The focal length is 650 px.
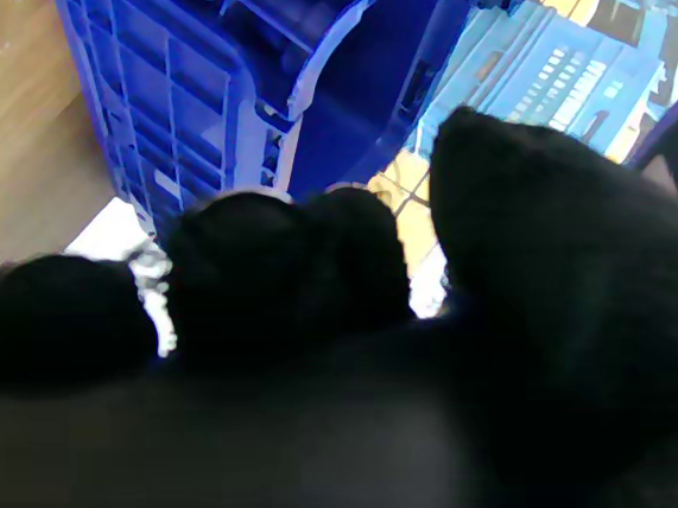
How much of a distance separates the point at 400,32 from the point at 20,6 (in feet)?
0.755

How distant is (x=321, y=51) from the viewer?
8.87 inches

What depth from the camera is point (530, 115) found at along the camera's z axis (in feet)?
1.843

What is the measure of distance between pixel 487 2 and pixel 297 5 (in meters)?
0.393

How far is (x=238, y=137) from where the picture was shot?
0.914ft

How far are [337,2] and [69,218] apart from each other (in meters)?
0.327

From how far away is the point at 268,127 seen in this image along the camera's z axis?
25.7 centimetres

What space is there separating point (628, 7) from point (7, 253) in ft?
1.845

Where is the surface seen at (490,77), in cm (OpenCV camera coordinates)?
(13.7, -15.9, 57.5)

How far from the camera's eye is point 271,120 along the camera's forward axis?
10.03 inches

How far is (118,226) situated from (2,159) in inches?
6.68

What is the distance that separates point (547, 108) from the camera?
0.562 metres

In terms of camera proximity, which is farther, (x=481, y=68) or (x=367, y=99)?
(x=481, y=68)

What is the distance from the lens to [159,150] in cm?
32.9

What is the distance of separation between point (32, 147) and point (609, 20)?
0.500 metres

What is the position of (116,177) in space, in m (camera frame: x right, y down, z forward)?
(-0.147, -0.051, 0.429)

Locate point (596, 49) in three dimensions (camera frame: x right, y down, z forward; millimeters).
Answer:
(234, -187, 578)

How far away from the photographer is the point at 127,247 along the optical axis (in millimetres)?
538

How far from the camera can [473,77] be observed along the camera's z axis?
575 mm
